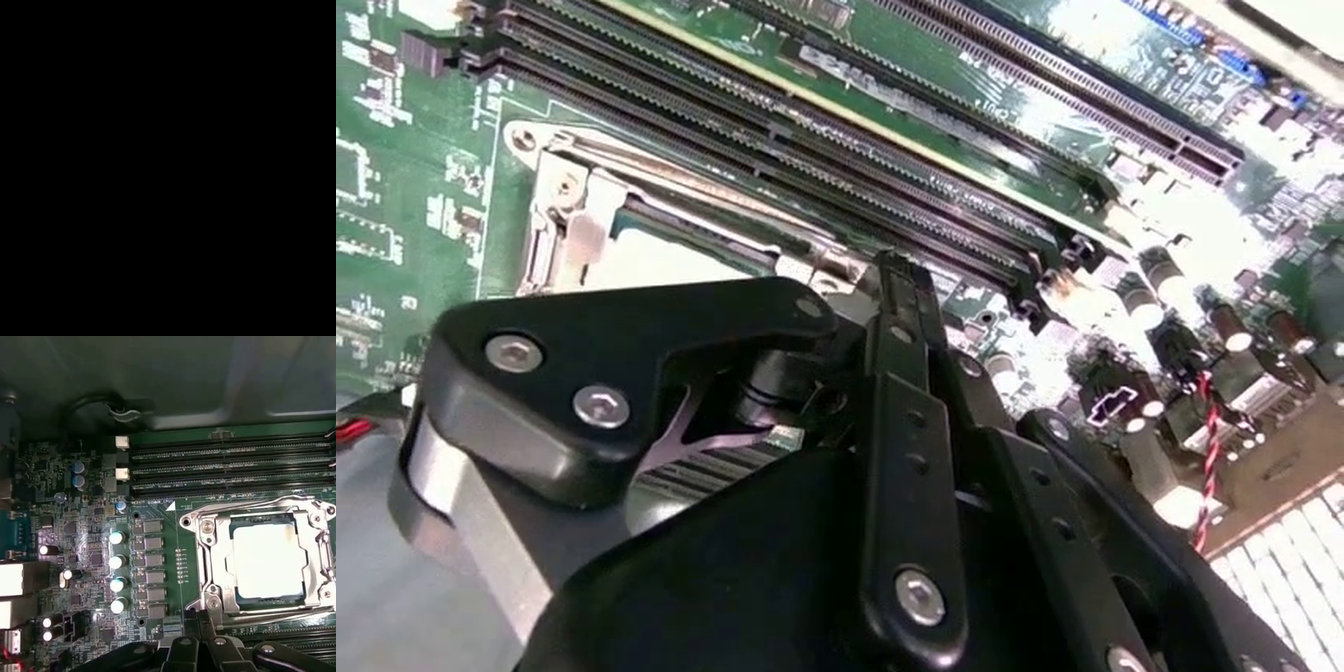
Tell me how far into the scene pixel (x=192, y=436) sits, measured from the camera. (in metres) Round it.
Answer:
0.19
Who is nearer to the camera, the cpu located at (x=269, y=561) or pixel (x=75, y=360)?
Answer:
pixel (x=75, y=360)
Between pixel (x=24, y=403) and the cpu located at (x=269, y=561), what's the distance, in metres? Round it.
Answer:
0.17
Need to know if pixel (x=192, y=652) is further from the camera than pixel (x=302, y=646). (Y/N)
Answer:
N
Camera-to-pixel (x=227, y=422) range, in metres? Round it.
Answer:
0.19
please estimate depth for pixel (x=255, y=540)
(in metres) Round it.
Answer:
0.17
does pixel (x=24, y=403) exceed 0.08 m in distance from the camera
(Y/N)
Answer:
Y
